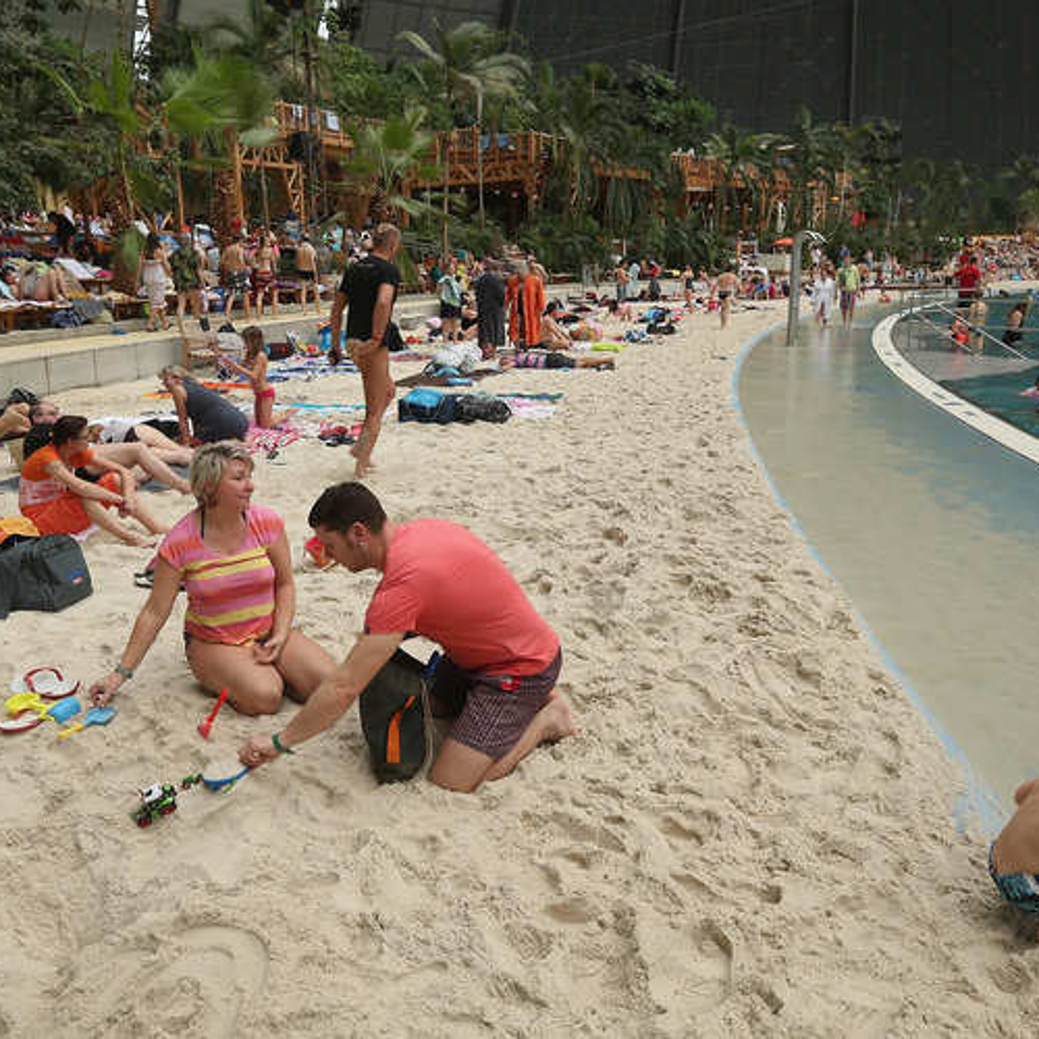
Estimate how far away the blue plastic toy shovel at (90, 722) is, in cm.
341.8
